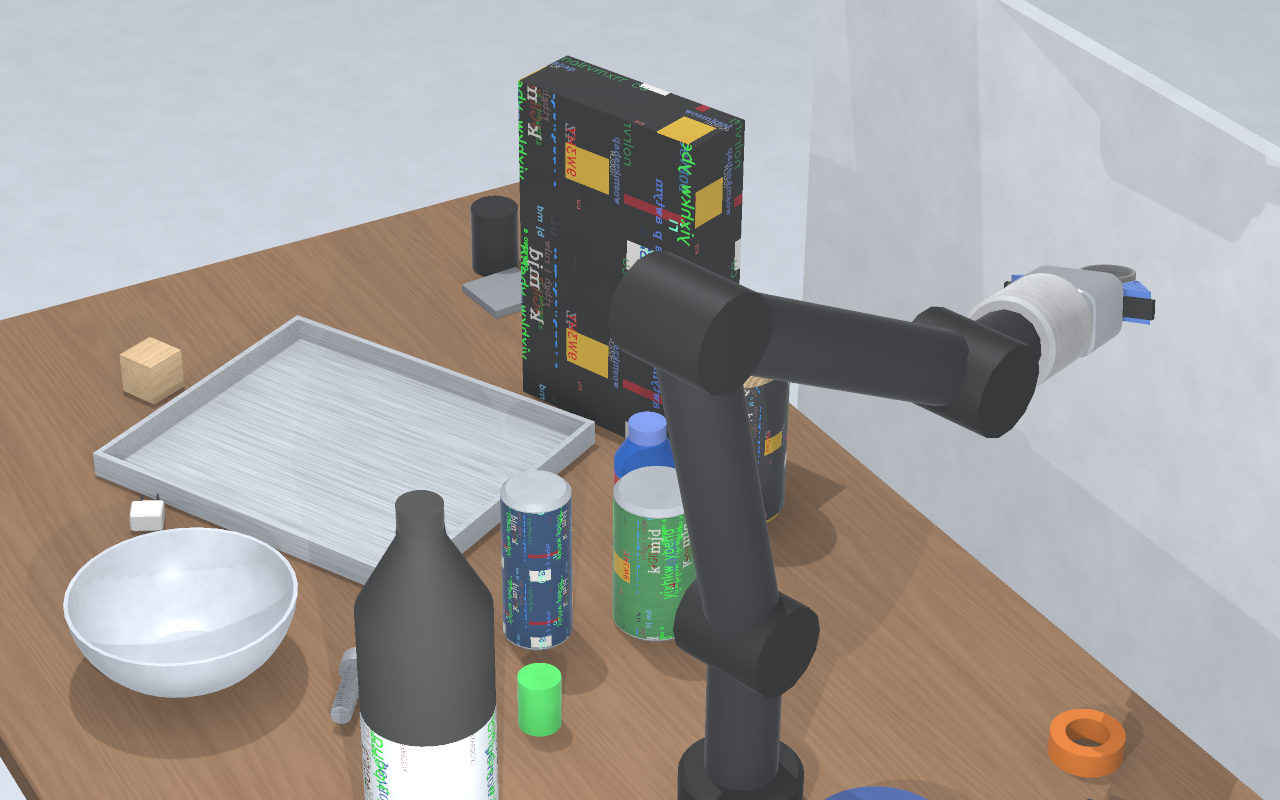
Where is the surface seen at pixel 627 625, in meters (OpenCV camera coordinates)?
(-0.009, 0.171, 2.036)

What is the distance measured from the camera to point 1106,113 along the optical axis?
2409mm

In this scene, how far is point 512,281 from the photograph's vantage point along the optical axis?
248.4 cm

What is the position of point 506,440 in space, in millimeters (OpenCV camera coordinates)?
(-113, 34, 2267)

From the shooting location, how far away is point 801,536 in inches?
84.95

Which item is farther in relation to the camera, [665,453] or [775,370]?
[665,453]

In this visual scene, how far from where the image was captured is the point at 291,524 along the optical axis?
2160 mm

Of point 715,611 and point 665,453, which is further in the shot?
point 665,453

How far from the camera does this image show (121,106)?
436.6 centimetres

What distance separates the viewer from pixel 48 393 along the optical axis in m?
2.328

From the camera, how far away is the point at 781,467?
7.056ft

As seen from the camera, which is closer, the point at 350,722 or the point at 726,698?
the point at 726,698

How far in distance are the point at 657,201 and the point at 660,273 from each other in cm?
53.6

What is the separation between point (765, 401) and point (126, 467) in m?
0.530

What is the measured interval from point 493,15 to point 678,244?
103.05 inches

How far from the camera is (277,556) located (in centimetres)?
202.2

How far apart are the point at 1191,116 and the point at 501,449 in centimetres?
65.9
